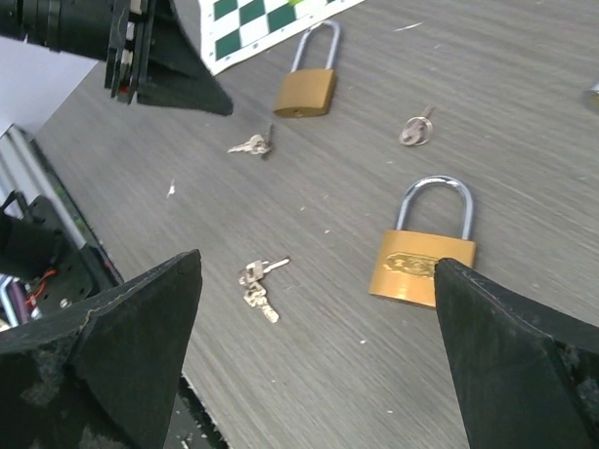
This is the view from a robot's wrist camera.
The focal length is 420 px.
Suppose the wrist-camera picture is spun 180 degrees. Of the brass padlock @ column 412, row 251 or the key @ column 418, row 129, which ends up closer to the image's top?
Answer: the brass padlock
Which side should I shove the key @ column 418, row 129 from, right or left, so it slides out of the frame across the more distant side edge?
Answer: right
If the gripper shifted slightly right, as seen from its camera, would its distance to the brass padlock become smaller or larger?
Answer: smaller
